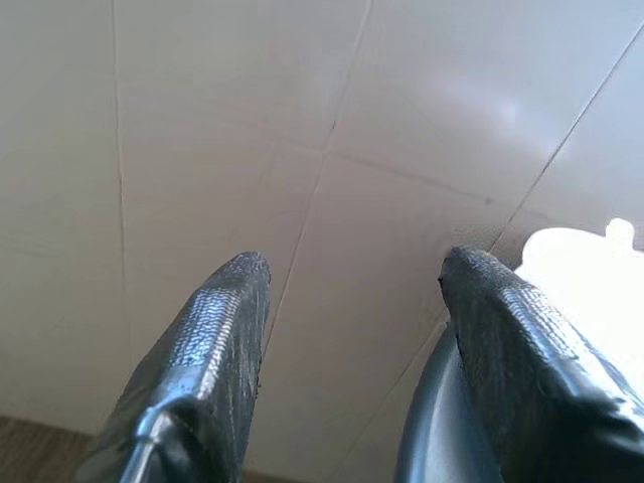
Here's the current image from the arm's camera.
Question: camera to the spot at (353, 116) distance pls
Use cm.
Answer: About 35.2 centimetres.

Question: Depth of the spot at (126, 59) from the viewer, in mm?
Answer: Maybe 339 millimetres.

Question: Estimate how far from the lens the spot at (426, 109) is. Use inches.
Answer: It's 13.5 inches away.

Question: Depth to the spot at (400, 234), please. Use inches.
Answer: Roughly 16.7 inches from the viewpoint.

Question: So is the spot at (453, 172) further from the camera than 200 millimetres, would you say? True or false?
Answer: True

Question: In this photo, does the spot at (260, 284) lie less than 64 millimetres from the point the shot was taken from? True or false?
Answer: False

